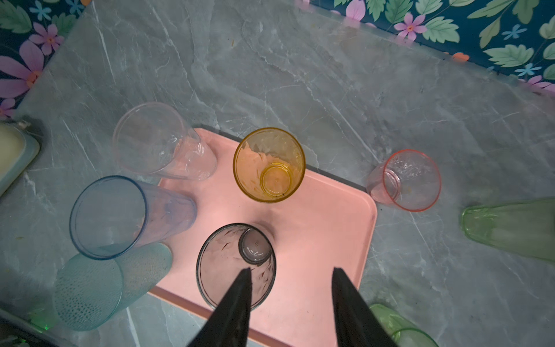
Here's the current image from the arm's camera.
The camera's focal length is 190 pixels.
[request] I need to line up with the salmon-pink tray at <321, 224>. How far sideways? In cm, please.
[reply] Right: 6.0 centimeters
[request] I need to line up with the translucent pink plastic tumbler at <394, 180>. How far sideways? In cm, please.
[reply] Right: 19.9 centimeters
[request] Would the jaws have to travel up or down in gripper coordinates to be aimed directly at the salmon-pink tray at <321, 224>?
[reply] Down
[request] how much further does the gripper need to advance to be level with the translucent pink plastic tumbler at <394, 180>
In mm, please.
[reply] About 257 millimeters
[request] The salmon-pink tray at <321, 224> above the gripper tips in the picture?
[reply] Yes
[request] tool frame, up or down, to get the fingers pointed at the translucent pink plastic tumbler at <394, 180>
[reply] Down
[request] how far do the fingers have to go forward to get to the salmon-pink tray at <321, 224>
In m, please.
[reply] About 0.208 meters
